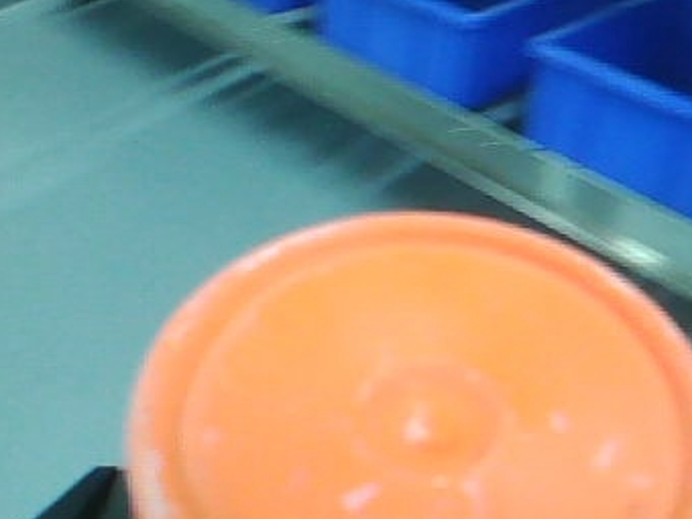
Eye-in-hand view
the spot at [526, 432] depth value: 8.8 cm
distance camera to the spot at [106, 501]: 11.1 cm
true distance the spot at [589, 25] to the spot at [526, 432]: 152.7 cm
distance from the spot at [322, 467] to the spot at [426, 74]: 157.3 cm
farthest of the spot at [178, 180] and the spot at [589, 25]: the spot at [178, 180]
